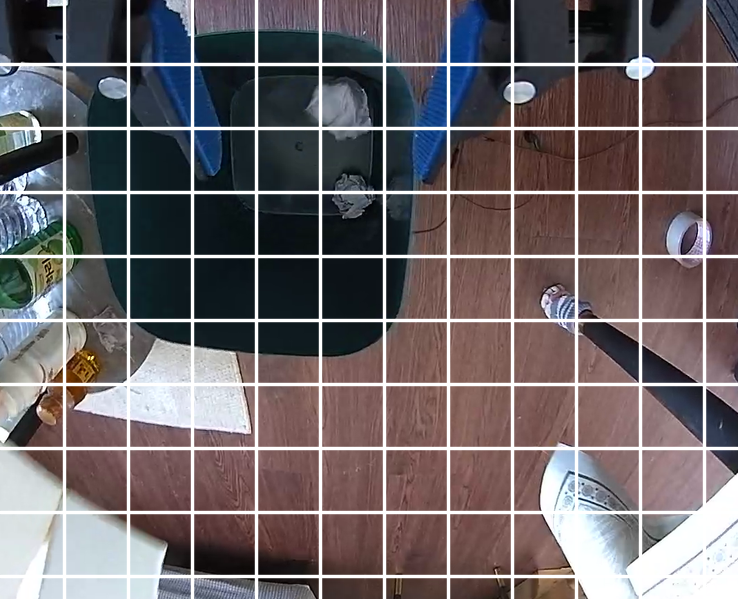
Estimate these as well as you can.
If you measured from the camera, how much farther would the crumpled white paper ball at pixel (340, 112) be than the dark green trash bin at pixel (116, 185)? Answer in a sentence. The distance from the camera to the crumpled white paper ball at pixel (340, 112) exceeds that to the dark green trash bin at pixel (116, 185) by 195 millimetres.
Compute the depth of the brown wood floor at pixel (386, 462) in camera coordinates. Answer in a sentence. Looking through the camera, the brown wood floor at pixel (386, 462) is about 772 millimetres away.
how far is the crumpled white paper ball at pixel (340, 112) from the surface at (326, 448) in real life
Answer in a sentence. As the crow flies, the surface at (326, 448) to the crumpled white paper ball at pixel (340, 112) is 579 millimetres.
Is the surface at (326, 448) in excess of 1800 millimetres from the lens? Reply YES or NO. NO
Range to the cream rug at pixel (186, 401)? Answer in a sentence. From the viewpoint of this photo, the cream rug at pixel (186, 401) is 699 millimetres away.
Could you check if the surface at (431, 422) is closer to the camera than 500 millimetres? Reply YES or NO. NO
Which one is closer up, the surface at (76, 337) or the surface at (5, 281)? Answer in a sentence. In the depth comparison of the surface at (76, 337) and the surface at (5, 281), the closer one is the surface at (5, 281).
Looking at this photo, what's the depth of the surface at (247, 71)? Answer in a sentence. The estimated depth of the surface at (247, 71) from the camera is 429 millimetres.
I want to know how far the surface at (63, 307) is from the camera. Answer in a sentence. The estimated depth of the surface at (63, 307) from the camera is 455 millimetres.
